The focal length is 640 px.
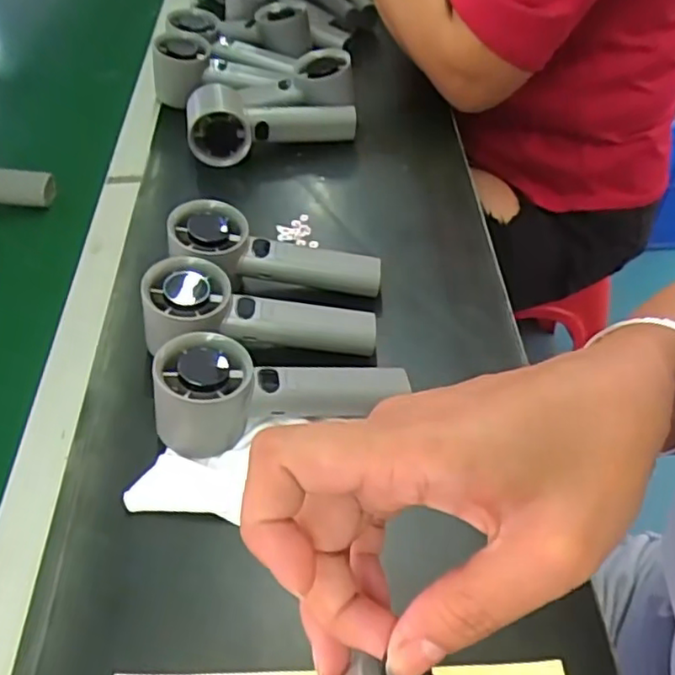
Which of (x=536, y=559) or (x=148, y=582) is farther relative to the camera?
(x=148, y=582)

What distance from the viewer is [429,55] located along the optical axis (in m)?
0.590

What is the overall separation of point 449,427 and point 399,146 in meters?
0.483

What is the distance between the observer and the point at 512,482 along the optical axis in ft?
0.548

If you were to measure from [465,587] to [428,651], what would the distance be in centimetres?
2.3

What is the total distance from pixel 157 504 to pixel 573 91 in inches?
22.88

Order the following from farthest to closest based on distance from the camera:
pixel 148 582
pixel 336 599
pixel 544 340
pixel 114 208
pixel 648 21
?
pixel 544 340 > pixel 648 21 > pixel 114 208 > pixel 148 582 > pixel 336 599

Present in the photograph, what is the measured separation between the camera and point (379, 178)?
60.1 cm

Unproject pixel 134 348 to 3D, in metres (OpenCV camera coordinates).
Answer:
(-0.146, 0.008, 0.462)

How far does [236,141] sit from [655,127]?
1.653ft

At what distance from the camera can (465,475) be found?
16.5 centimetres

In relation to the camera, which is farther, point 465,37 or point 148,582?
point 465,37

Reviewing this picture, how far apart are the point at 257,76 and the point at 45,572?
502 mm

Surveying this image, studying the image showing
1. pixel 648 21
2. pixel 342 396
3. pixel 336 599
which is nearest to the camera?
pixel 336 599

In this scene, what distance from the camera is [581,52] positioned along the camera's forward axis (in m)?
0.628

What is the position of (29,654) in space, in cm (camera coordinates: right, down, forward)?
(-15.6, 16.1, 32.8)

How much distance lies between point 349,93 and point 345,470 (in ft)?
1.702

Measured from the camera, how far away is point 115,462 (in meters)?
0.401

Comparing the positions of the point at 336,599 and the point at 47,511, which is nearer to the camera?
the point at 336,599

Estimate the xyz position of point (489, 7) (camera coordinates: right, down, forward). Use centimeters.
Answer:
(13.2, -28.6, 55.8)

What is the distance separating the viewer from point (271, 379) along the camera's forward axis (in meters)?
0.399

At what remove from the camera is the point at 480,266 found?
21.09 inches

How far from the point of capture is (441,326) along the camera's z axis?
49.6 cm
